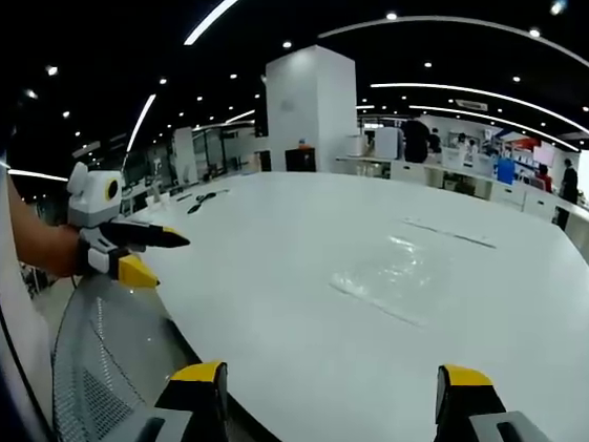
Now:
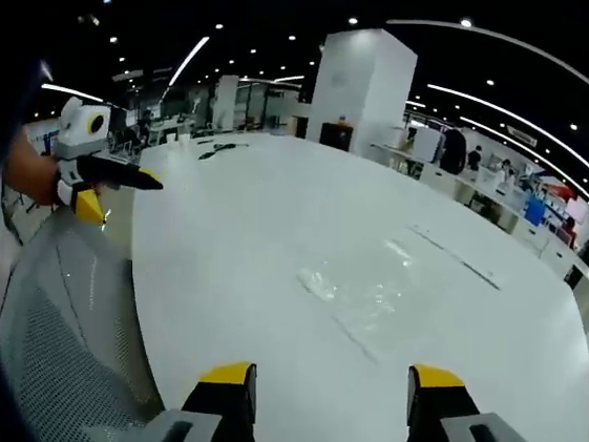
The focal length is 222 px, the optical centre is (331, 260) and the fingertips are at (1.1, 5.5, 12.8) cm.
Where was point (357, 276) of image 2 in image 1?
[376, 271]
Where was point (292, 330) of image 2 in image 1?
[345, 325]
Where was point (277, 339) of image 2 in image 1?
[337, 336]
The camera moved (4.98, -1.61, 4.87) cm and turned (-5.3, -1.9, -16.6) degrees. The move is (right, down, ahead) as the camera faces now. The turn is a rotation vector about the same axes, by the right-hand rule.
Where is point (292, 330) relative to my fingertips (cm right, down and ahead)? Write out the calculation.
Same point in image 1: (345, 325)
Lens distortion: small
With the camera's turn undone = (345, 325) rotated by (5.3, 1.9, 16.6) degrees = (336, 306)
Shift in x = 336 - 292 = 44 px
Pixels from centre = 336 - 331 = 5 px
Depth = (focal length · move right - pixels from centre · move ahead) / shift = (222 · 4.98 - 5 · 4.87) / 44 = (1105.56 - 24.35) / 44 = 1081.21 / 44 = 24.6 cm
Right of the camera ≈ -4.5 cm
Down from the camera ≈ 8.1 cm
Offset = (right, down, depth) - fingertips = (-4.5, 8.1, 24.6) - (1.1, 5.5, 12.8) = (-5.6, 2.6, 11.8) cm
Is that point where the fingertips would close? no
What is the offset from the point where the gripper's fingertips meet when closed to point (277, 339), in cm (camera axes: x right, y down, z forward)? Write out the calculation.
Same point in image 1: (337, 336)
Lens distortion: small
With the camera's turn undone = (337, 336) rotated by (5.3, 1.9, 16.6) degrees = (326, 314)
Shift in x = 326 - 277 = 49 px
Pixels from centre = 326 - 331 = -5 px
Depth = (focal length · move right - pixels from centre · move ahead) / shift = (222 · 4.98 - (-5) · 4.87) / 49 = (1105.56 - (-24.35)) / 49 = 1129.91 / 49 = 23.1 cm
Right of the camera ≈ -5.9 cm
Down from the camera ≈ 8.8 cm
Offset = (right, down, depth) - fingertips = (-5.9, 8.8, 23.1) - (1.1, 5.5, 12.8) = (-7.0, 3.3, 10.3) cm
Is that point where the fingertips would close? no
